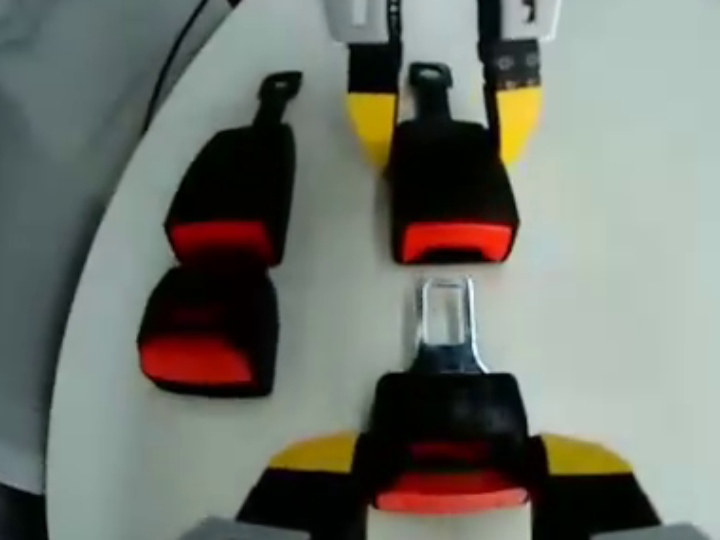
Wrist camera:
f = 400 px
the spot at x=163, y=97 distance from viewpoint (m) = 0.273
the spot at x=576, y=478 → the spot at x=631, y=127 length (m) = 0.250
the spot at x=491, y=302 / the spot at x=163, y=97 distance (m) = 0.286
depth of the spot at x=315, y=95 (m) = 0.242
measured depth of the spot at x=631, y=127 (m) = 0.219
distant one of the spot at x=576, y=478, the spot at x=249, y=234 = spot at x=249, y=234
